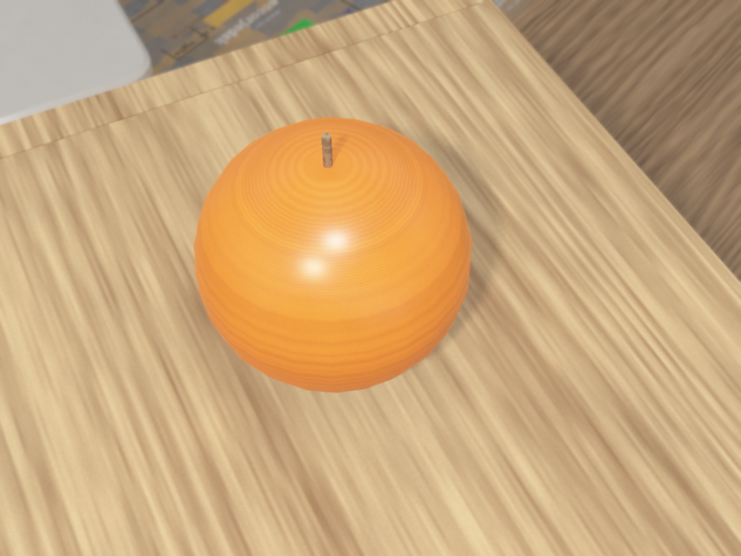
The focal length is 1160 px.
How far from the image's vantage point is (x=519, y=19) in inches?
31.51

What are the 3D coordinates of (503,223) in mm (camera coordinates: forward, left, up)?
(378, -43, 18)

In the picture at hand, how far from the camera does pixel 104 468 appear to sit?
323 millimetres

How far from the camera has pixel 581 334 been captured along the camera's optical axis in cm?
34.9

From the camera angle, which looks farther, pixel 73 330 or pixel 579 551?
pixel 73 330

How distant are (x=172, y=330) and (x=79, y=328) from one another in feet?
0.09

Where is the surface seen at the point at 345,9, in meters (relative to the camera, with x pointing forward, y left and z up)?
(2.131, 0.046, 0.491)

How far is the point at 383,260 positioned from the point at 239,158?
52mm

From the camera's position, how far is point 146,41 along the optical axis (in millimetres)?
2082

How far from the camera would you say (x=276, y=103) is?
0.41m

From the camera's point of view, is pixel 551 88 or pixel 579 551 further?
pixel 551 88

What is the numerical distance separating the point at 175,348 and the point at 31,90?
1050 mm

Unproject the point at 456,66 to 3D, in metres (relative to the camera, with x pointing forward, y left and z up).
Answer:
(0.426, -0.032, 0.078)

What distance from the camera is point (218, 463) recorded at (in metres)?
0.32

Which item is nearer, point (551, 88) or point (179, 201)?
point (179, 201)

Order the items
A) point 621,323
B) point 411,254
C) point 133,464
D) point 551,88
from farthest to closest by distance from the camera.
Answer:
point 551,88, point 621,323, point 133,464, point 411,254

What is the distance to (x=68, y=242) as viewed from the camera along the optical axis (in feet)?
1.23

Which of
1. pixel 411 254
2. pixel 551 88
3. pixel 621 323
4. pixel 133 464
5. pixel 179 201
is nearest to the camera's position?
pixel 411 254

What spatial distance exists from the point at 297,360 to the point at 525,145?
0.14 meters

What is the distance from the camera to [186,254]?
1.218 feet

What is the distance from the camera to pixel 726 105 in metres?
0.74

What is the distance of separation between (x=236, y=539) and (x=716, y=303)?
0.529 feet

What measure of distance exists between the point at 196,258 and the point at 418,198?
63mm
